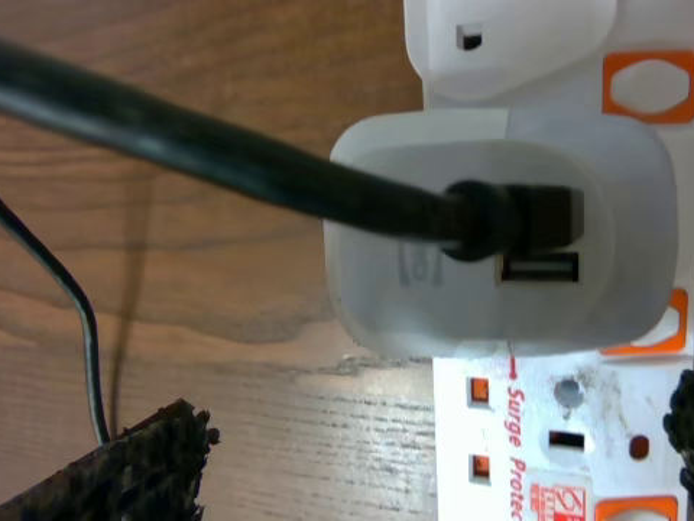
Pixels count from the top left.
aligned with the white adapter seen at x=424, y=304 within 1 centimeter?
no
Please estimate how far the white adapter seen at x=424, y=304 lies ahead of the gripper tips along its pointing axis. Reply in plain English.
For the fingertips to be even with the white adapter seen at x=424, y=304, the arm must advance 0.7 centimeters.
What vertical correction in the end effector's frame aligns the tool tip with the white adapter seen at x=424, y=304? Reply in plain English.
The TCP, moving up or down in gripper coordinates to center on the white adapter seen at x=424, y=304, needs to go 2.5 centimeters up.
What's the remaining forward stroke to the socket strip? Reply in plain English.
Moving straight along its axis, the tool tip reaches the level of the socket strip after 1.8 centimeters.
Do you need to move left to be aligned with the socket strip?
no
